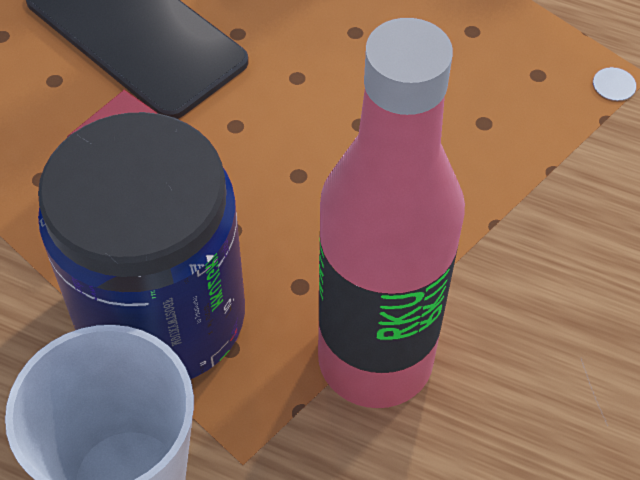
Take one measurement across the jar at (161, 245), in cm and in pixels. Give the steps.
Real span ≈ 8.5 cm
Opposite edges: (48, 256), (238, 238)
Apparent span = √((238 − 48)² + (256 − 238)²) = 191 px
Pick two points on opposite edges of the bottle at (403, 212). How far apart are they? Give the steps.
Real span ≈ 5.8 cm
Opposite edges: (320, 211), (463, 214)
Apparent span = √((463 − 320)² + (214 − 211)²) = 143 px
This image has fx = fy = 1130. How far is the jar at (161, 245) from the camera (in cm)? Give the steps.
Depth = focal length × real span ÷ apparent span = 1130 × 8.5 ÷ 191 = 50.3 cm
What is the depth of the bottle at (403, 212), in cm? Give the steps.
Depth = focal length × real span ÷ apparent span = 1130 × 5.8 ÷ 143 = 45.8 cm
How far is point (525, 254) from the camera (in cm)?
61.8
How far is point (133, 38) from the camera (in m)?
0.690
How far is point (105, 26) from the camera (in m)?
0.695
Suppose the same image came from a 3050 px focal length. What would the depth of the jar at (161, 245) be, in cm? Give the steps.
Depth = focal length × real span ÷ apparent span = 3050 × 8.5 ÷ 191 = 135.7 cm
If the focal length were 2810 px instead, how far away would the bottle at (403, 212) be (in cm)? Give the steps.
Depth = focal length × real span ÷ apparent span = 2810 × 5.8 ÷ 143 = 114.0 cm
